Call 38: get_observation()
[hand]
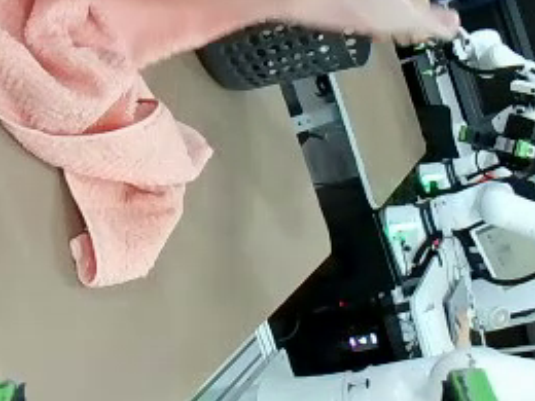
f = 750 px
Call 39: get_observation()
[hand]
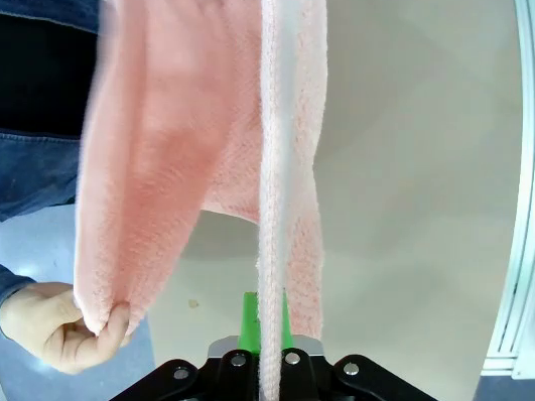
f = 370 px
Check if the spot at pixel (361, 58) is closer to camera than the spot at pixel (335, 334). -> yes
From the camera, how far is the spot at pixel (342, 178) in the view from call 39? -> approx. 497mm
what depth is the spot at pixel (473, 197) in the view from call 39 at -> approx. 449mm
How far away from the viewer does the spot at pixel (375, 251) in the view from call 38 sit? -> approx. 2173mm
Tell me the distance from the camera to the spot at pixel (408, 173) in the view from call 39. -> approx. 470mm
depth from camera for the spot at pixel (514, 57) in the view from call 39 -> approx. 395mm
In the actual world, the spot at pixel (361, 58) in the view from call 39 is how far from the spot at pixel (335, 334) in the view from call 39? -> approx. 411mm
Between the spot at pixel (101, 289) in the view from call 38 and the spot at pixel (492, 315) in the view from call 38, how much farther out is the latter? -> approx. 2506mm
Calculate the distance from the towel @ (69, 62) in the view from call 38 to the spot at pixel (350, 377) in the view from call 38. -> approx. 708mm
